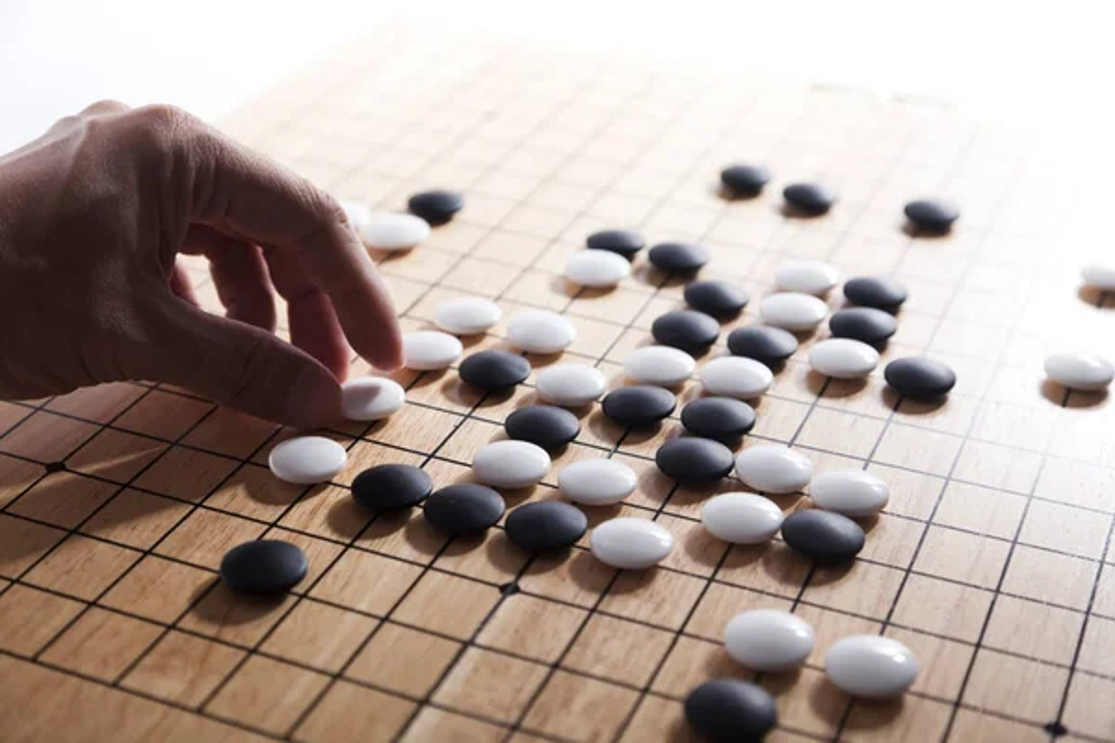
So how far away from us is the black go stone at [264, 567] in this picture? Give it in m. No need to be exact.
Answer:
0.58 metres
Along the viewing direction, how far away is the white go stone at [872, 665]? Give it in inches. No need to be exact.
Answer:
22 inches
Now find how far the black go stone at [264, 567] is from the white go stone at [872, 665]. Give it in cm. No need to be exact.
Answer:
15 centimetres
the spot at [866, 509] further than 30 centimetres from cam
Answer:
yes
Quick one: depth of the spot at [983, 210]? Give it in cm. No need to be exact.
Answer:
78 centimetres
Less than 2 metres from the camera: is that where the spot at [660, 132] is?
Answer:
yes
